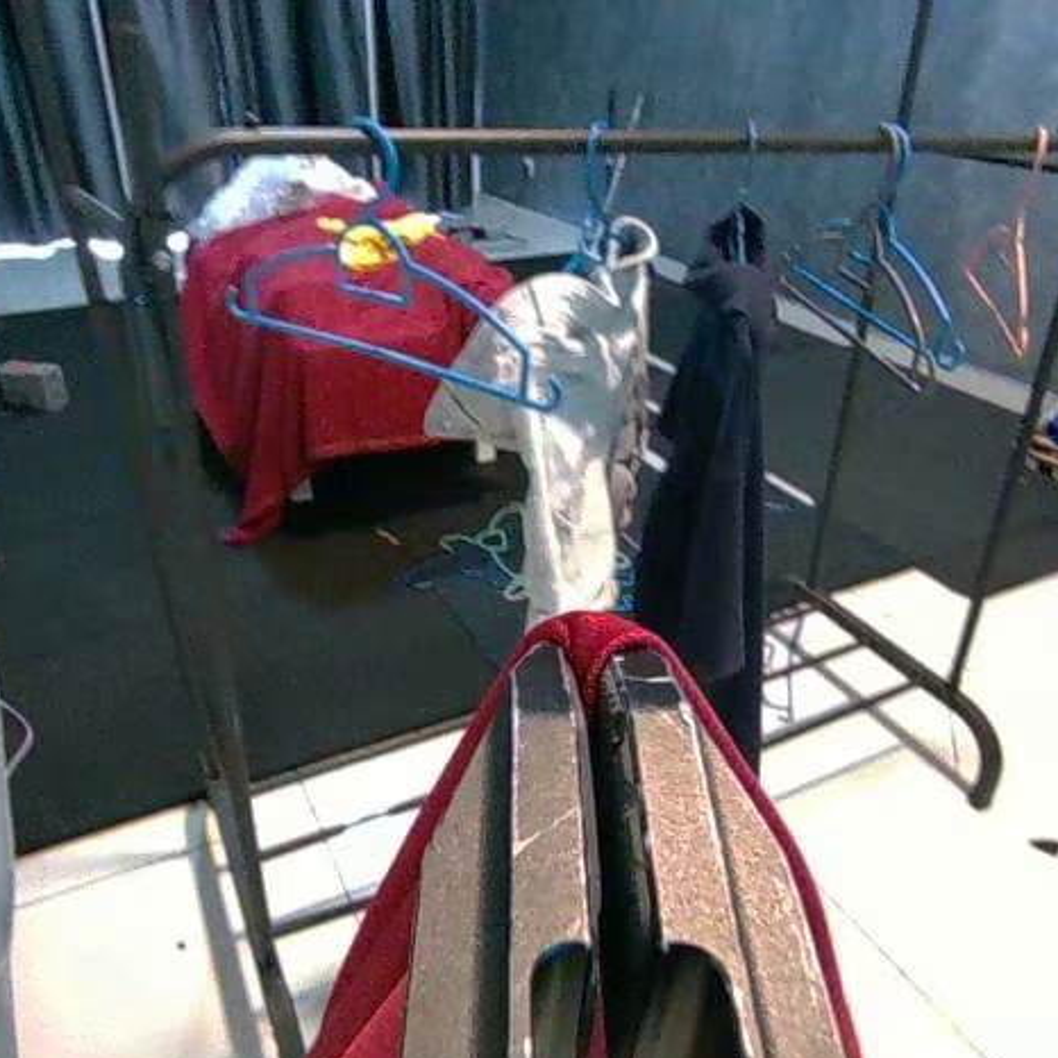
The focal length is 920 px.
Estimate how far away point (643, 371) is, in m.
0.790
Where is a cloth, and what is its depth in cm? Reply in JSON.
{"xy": [577, 323], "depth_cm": 72.0}
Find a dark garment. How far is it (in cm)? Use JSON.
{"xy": [700, 566], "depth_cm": 80.3}
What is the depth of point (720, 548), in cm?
80.0
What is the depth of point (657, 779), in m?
0.079
